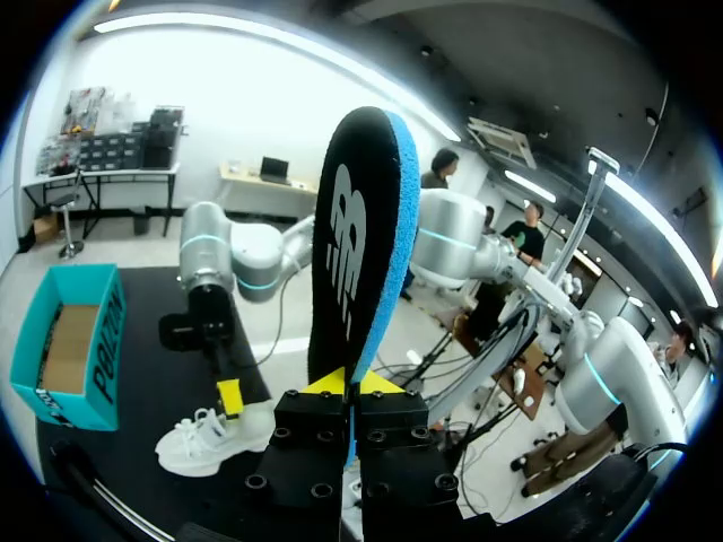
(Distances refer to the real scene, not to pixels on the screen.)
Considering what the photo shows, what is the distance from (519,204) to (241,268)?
609.3cm

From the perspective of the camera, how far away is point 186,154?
6.371ft

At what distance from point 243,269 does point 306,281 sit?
81.02 inches

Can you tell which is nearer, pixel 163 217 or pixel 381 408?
pixel 381 408

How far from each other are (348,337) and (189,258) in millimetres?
334

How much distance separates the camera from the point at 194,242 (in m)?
0.319

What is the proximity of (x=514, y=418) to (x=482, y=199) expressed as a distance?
4.704 meters

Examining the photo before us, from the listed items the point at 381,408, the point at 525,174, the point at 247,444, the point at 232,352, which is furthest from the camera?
the point at 525,174

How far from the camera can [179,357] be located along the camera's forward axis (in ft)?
1.502

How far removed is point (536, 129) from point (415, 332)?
324.5cm

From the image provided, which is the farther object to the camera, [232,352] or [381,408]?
[232,352]

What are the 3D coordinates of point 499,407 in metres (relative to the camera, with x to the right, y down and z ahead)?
(1.281, 1.179, 1.657)

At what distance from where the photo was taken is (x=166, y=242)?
195.3 centimetres

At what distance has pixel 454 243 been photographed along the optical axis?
39.3cm

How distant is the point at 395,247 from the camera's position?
7.0 cm

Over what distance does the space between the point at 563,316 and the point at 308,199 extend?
3.345 m

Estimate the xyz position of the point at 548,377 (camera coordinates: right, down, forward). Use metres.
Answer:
(2.780, 1.474, 2.444)

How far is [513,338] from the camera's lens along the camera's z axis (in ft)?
2.074

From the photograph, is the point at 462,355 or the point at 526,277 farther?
the point at 462,355

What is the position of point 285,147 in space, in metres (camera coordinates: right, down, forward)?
(-0.929, -1.642, 2.598)

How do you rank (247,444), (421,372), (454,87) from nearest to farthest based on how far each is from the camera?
(247,444)
(421,372)
(454,87)

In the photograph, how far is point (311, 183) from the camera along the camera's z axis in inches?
113.68

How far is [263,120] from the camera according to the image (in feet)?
7.331
